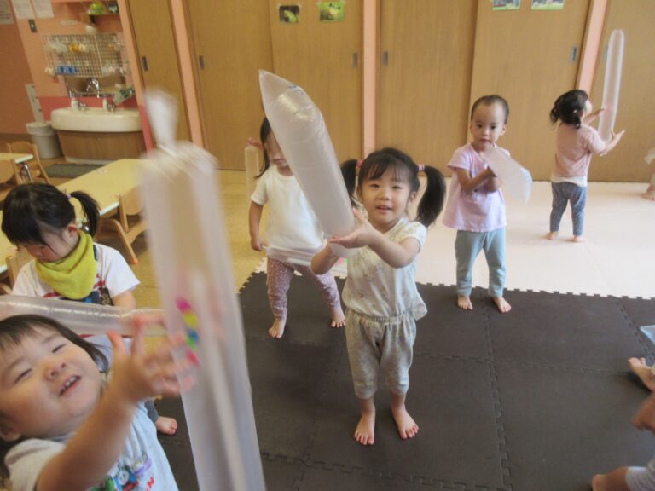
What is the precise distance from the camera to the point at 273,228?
196 centimetres

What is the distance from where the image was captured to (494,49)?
3.88 meters

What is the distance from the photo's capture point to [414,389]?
1788 mm

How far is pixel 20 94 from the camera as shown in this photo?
20.8 feet

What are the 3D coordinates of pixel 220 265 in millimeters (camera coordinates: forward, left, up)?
(505, 124, -23)

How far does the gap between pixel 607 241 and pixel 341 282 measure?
1885mm

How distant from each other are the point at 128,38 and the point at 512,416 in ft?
16.5

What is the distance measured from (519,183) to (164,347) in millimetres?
1681

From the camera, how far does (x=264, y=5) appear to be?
4.27 meters

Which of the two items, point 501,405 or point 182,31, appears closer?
point 501,405

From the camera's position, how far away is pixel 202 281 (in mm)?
500

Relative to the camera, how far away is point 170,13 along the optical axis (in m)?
4.44

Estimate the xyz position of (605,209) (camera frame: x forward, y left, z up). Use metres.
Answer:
(3.49, -2.22, 0.29)

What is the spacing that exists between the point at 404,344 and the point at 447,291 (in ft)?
3.85

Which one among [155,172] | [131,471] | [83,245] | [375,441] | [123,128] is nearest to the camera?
[155,172]

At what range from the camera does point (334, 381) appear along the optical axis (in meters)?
1.86

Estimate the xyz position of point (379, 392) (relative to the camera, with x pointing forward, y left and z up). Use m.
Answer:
(1.77, -0.21, -0.60)

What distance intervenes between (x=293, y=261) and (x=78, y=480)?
1405 mm

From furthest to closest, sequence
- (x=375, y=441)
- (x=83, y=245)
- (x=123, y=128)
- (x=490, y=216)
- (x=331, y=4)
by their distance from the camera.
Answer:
(x=123, y=128), (x=331, y=4), (x=490, y=216), (x=375, y=441), (x=83, y=245)

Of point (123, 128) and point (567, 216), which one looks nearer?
point (567, 216)

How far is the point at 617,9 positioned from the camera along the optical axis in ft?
11.6

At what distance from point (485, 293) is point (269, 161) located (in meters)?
1.40

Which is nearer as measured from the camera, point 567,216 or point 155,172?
point 155,172
